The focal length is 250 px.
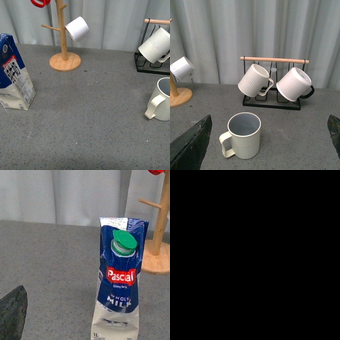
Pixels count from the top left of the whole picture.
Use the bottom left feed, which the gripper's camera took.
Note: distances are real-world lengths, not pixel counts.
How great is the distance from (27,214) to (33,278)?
10.43 inches

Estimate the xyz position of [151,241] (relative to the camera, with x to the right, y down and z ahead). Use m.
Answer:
(0.173, -0.035, 0.628)

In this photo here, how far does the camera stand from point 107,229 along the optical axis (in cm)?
30.6

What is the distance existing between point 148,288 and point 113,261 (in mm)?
247

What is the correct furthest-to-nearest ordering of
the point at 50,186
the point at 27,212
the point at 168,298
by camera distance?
the point at 27,212 > the point at 50,186 > the point at 168,298

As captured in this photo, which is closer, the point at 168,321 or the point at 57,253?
the point at 168,321

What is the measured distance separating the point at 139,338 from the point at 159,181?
1.308ft

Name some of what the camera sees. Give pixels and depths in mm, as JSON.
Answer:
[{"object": "milk", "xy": [118, 290], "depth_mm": 297}]

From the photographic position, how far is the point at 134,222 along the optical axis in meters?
0.32

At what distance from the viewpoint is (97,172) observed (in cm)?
62.9

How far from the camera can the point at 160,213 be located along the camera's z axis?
1.696 feet

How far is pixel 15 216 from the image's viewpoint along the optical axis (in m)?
0.74

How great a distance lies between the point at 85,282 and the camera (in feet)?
1.72

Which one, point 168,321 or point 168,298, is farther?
point 168,298

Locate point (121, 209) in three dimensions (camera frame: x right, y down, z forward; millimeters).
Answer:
(104, -128, 685)

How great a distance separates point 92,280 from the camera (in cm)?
52.7

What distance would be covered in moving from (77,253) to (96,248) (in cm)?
5.2

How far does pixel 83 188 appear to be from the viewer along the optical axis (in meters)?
0.66
